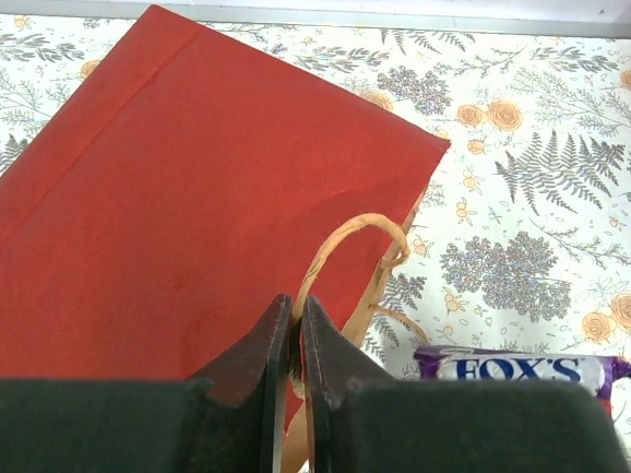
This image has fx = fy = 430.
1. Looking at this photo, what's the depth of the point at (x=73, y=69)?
44.3cm
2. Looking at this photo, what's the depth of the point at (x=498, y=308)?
40.1cm
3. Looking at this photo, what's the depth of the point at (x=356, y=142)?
26.0cm
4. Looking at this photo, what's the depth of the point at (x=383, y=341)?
38.0cm
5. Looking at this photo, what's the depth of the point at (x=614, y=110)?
49.5cm
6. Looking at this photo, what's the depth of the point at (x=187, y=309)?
20.7cm
